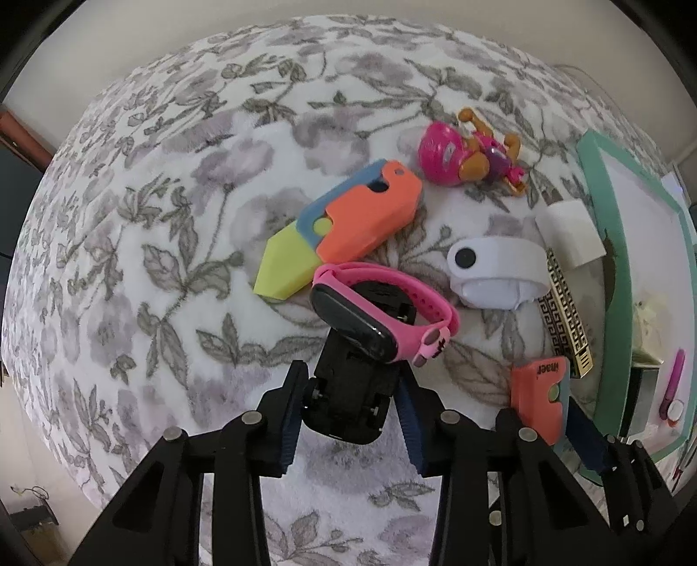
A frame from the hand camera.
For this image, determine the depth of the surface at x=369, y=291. 4.7 inches
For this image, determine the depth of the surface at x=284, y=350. 5.6 inches
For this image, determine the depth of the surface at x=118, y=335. 5.9 inches
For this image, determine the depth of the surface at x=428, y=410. 3.4 inches
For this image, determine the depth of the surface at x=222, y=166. 6.6 inches
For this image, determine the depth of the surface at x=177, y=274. 6.1 inches
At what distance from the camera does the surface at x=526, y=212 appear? 5.9 inches
